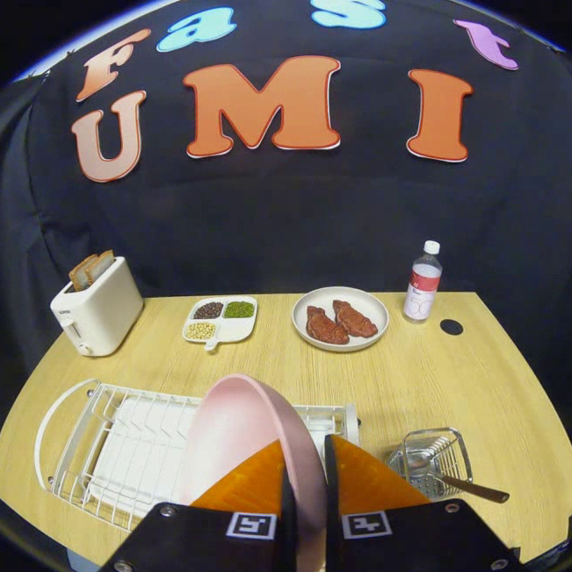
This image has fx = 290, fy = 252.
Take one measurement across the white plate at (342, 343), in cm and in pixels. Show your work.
True span: about 19.5 cm
Edges: (293, 319), (388, 319)
Span in the image = 388 - 293 = 95 px
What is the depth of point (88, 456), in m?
0.312
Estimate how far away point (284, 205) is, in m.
0.613
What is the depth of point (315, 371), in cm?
48.5
